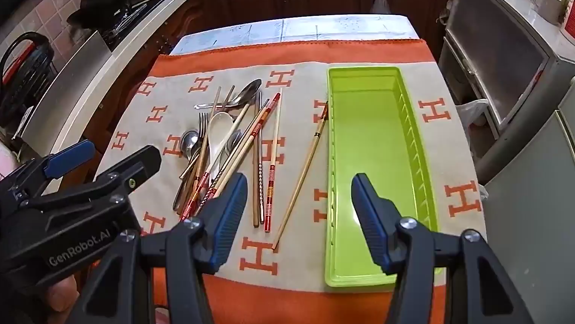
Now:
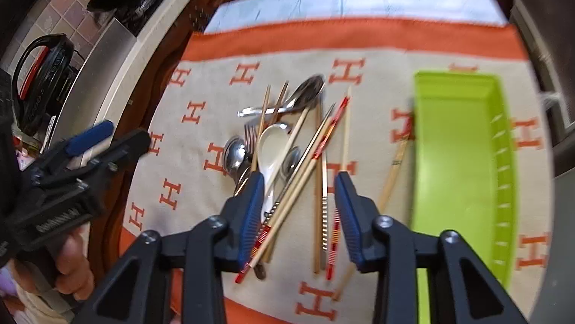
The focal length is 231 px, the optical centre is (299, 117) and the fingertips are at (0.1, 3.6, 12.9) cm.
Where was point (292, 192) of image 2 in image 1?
[233, 161]
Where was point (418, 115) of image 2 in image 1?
[331, 103]
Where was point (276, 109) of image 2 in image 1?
[224, 105]
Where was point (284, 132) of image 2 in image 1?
[230, 119]
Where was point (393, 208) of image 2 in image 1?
[316, 168]
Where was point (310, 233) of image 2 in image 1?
[249, 193]
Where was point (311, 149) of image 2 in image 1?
[250, 129]
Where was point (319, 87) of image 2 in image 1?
[258, 86]
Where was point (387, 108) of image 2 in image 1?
[310, 100]
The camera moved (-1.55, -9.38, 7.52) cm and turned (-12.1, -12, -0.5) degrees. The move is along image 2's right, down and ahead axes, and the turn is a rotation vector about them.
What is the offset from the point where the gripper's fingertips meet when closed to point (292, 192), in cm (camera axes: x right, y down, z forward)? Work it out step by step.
In image 1: (233, 161)
Lens distortion: small
With the camera's turn undone = (233, 161) rotated by (12.1, 12, 0.5) degrees = (284, 111)
Disparity in y = 111 - 192 = -81 px
Pixels from centre = 111 - 117 = -6 px
Depth = (focal length * move down - pixels from centre * move ahead) / disparity = (231 * (-9.38) - (-6) * 7.52) / (-81) = (-2166.78 - (-45.12)) / (-81) = -2121.66 / (-81) = 26.2 cm
Right of the camera ~ -0.8 cm
Down from the camera ~ 8.8 cm
Offset = (right, down, depth) - fingertips = (-0.8, 8.8, 26.2) - (0.1, 3.6, 12.9) = (-0.9, 5.2, 13.3) cm
If I closed now, would that point be between the fingertips? no
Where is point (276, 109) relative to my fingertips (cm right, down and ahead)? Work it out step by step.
In image 1: (224, 105)
Lens distortion: small
With the camera's turn undone = (224, 105) rotated by (12.1, 12, 0.5) degrees = (274, 56)
Disparity in y = 56 - 109 = -53 px
Pixels from centre = 56 - 117 = -61 px
Depth = (focal length * move down - pixels from centre * move ahead) / disparity = (231 * (-9.38) - (-61) * 7.52) / (-53) = (-2166.78 - (-458.72)) / (-53) = -1708.06 / (-53) = 32.2 cm
Right of the camera = (x - centre x) * depth / focal length = (276 - 299) * 32.2 / 231 = -3.2 cm
Down from the camera = (y - centre y) * depth / focal length = (109 - 117) * 32.2 / 231 = -1.1 cm
Offset = (right, down, depth) - fingertips = (-3.2, -1.1, 32.2) - (0.1, 3.6, 12.9) = (-3.3, -4.7, 19.3) cm
If I closed now, would that point be between the fingertips? no
